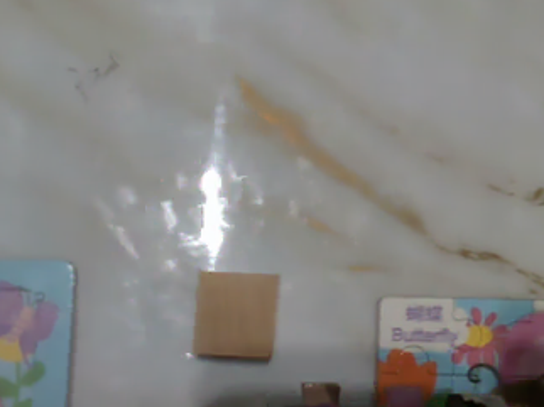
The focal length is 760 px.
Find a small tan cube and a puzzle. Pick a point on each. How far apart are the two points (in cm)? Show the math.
Small tan cube: at (235, 296), depth: about 27.1 cm
Puzzle: at (460, 345), depth: about 29.9 cm
Offset across the image: about 9.0 cm
Depth offset = 29.9 - 27.1 = 2.8 cm
Total distance = sqrt(offset across the image^2 + depth offset^2) = sqrt(9.0^2 + 2.8^2) = 9.4 cm
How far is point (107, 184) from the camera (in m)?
0.302
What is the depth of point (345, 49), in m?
0.308
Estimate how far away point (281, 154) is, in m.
0.305
